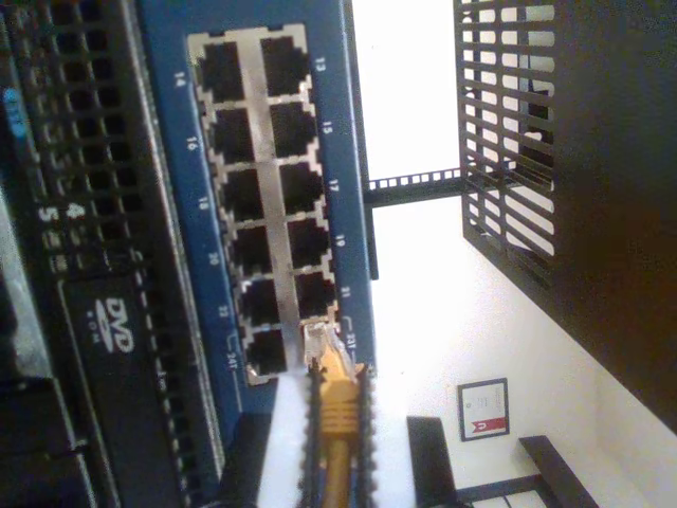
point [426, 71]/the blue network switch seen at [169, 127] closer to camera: blue network switch seen at [169, 127]
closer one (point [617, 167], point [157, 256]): point [157, 256]
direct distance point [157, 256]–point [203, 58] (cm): 4
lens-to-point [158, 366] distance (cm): 15
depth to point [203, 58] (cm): 14
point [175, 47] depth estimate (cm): 14
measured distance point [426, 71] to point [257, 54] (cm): 198
